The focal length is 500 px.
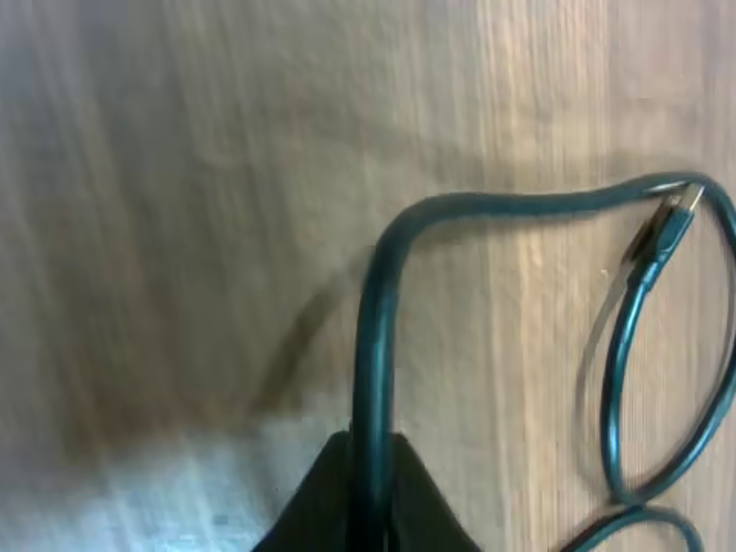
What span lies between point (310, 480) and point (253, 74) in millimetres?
71

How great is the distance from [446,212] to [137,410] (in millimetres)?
75

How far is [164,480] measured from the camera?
95 mm

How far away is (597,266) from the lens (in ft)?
0.52

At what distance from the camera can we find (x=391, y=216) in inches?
4.47

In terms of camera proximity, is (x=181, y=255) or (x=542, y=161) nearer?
(x=181, y=255)

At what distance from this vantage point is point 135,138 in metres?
0.08

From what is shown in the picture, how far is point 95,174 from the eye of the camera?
0.266 ft

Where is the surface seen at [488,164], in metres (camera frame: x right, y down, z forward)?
(0.031, -0.028, 0.127)

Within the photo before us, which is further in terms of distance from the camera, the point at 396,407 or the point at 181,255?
the point at 396,407

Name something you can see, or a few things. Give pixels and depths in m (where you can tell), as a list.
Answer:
- plug (664, 227): 0.166 m
- cable (379, 321)

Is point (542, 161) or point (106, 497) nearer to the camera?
point (106, 497)

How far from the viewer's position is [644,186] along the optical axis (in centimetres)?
16.3

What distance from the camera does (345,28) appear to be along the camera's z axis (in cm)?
10.0

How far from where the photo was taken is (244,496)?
10.4cm

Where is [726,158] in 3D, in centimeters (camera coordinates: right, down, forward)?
(14.2, -4.7, 19.4)

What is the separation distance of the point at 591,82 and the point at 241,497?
143mm

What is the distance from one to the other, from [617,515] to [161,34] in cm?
21.4
